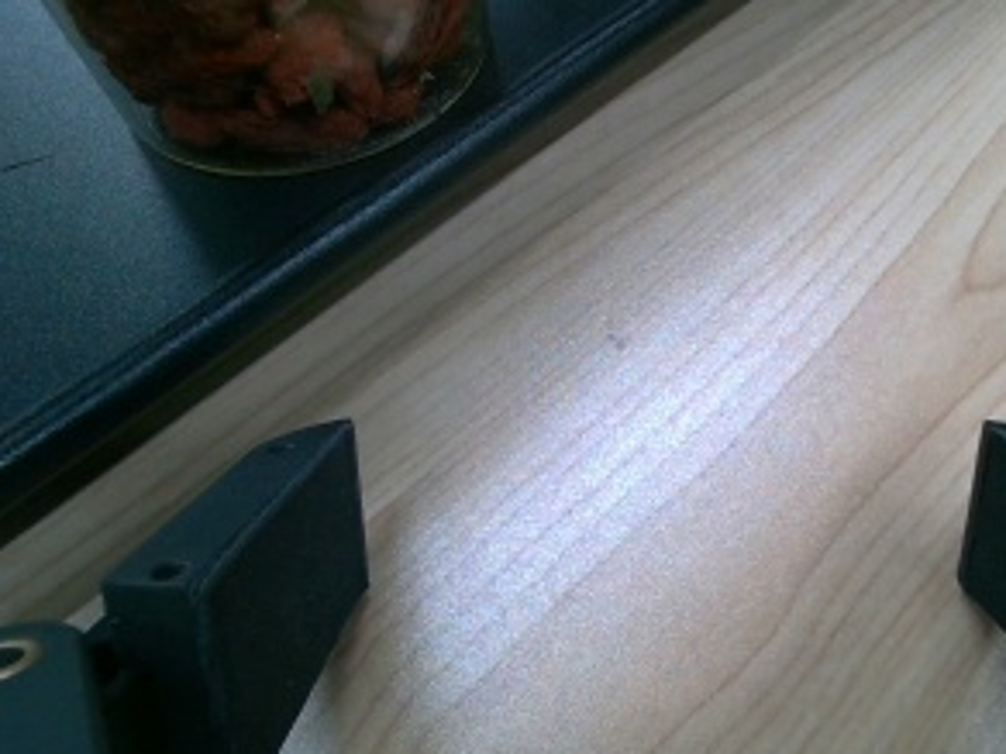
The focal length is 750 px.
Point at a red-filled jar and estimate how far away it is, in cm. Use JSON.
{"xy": [263, 87], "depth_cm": 10.7}
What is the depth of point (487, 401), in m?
0.114
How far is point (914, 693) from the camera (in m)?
0.093
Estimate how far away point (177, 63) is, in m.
0.104
